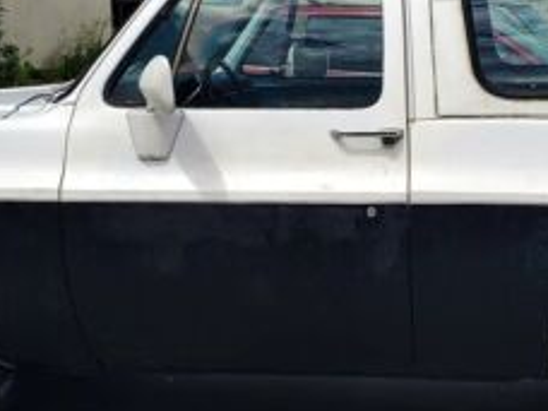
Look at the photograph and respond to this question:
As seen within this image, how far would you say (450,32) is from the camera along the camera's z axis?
3589mm

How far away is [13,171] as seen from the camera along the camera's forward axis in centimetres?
394

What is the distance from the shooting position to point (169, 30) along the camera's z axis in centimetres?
383

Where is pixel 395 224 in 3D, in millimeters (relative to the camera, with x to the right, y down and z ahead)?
(384, 61, 3597)

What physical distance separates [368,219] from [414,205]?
0.51 ft

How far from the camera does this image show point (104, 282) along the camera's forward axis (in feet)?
12.8

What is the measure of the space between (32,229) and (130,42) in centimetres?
70

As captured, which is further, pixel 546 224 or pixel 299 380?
pixel 299 380

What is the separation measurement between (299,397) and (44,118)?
192 centimetres

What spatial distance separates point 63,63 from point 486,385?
1569cm

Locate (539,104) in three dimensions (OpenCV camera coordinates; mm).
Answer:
(834, -315, 3508)

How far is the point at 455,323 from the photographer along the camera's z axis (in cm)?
364

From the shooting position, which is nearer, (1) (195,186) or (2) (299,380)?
(1) (195,186)

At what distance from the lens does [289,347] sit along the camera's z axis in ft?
12.4

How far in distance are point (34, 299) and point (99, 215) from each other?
38 cm

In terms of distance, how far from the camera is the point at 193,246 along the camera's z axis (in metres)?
3.78

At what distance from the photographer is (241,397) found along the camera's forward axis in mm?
5218

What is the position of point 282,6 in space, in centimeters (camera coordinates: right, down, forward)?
(3, -67, 383)

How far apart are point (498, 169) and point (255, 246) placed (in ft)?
2.69

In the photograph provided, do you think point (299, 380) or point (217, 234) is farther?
point (299, 380)

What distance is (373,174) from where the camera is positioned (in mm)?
3621
